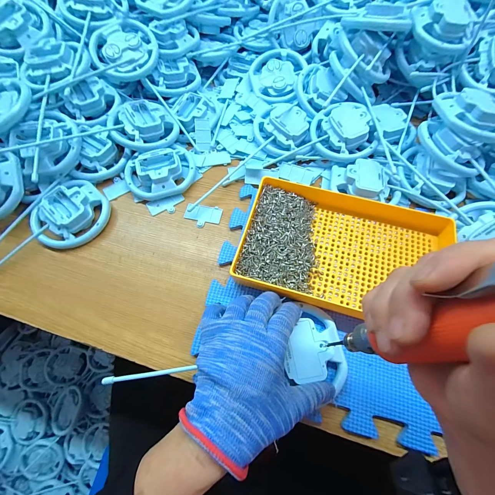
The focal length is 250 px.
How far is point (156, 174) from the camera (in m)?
0.37
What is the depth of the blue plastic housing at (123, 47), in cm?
42.1
